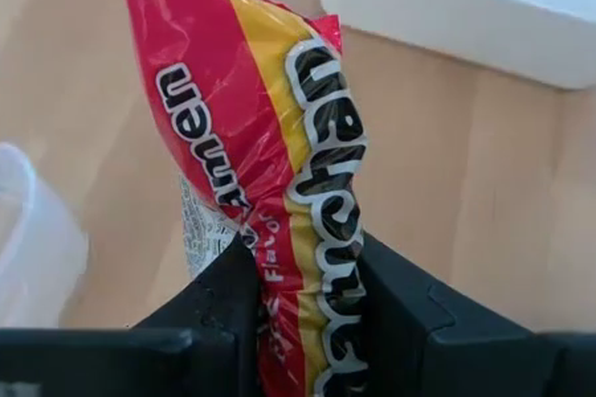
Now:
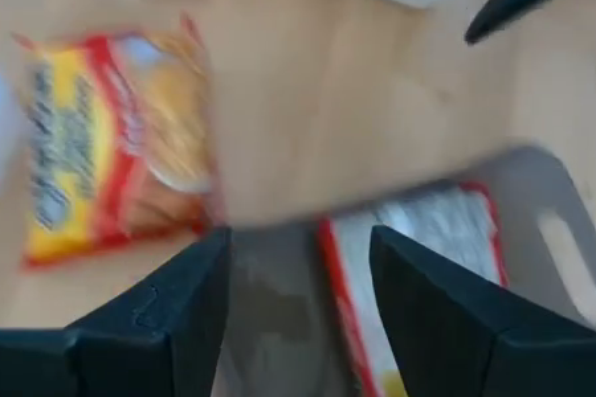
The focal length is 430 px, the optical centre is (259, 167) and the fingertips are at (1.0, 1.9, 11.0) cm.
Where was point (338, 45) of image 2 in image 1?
[476, 139]
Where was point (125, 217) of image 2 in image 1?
out of view
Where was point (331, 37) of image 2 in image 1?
[467, 126]
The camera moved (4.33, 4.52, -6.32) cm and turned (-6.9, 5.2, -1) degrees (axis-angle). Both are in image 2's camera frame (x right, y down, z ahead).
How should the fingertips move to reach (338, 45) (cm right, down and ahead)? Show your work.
Match in image 1: (476, 139)
Lens distortion: small
With the camera's turn undone = (476, 139) rotated by (6.9, -5.2, 1) degrees = (433, 92)
Shift in x = 433 - 338 = 95 px
Pixels from centre = 433 - 259 = 174 px
Depth = (focal length * move right - pixels from centre * move ahead) / shift = (430 * 4.33 - 174 * (-6.32)) / 95 = (1861.9 - (-1099.68)) / 95 = 2961.58 / 95 = 31.2 cm
Right of the camera = (x - centre x) * depth / focal length = (338 - 259) * 31.2 / 430 = 5.7 cm
Down from the camera = (y - centre y) * depth / focal length = (45 - 167) * 31.2 / 430 = -8.9 cm
From the fingertips = (right, down, depth) - fingertips = (5.7, -8.9, 31.2) - (1.0, 1.9, 11.0) = (4.7, -10.8, 20.2) cm
Between the fingers? no
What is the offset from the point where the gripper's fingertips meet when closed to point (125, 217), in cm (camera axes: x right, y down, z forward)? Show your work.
Match in image 1: out of view, so can't triangulate
Estimated depth ~ 22.8 cm
Right of the camera = (x - centre x) * depth / focal length = (125 - 259) * 22.8 / 430 = -7.1 cm
Down from the camera = (y - centre y) * depth / focal length = (217 - 167) * 22.8 / 430 = 2.7 cm
From the fingertips = (right, down, depth) - fingertips = (-7.1, 2.7, 22.8) - (1.0, 1.9, 11.0) = (-8.1, 0.8, 11.8) cm
Between the fingers? no
